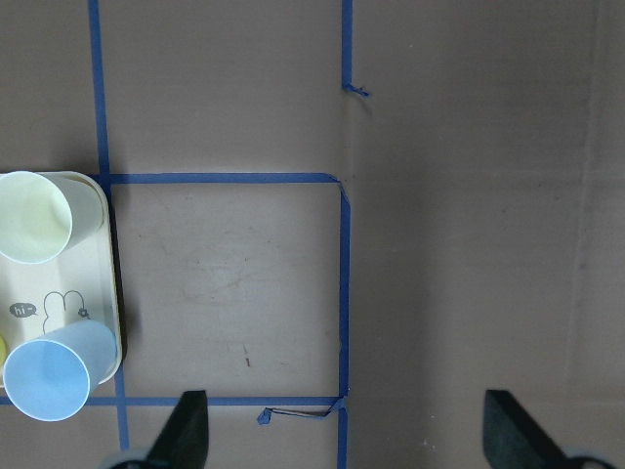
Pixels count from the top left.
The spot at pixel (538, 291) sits 46.8cm from the camera.
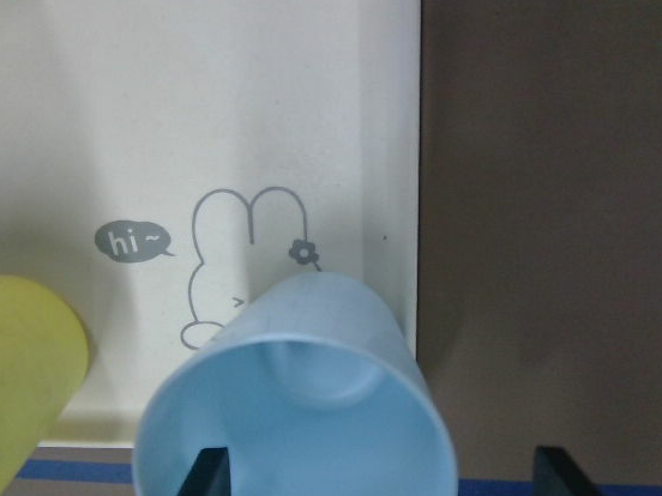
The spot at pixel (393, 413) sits 18.5cm from the camera.
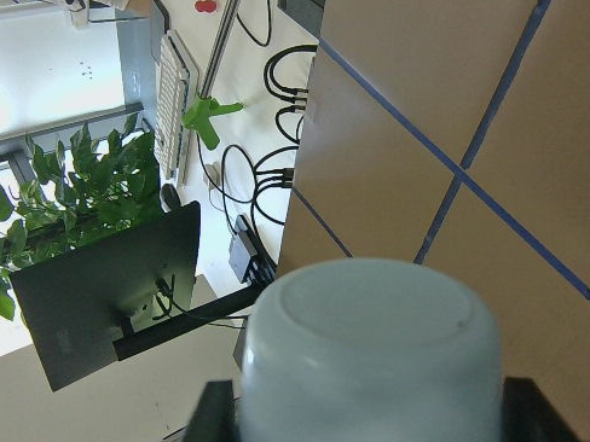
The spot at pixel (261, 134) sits 100.1cm from the camera.
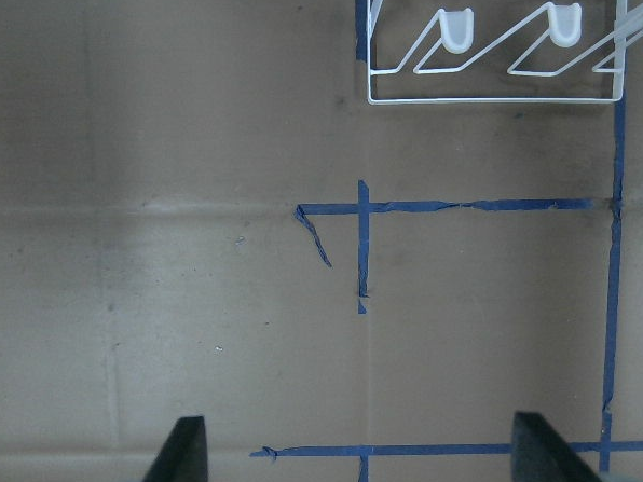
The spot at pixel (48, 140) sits 46.7cm from the camera.
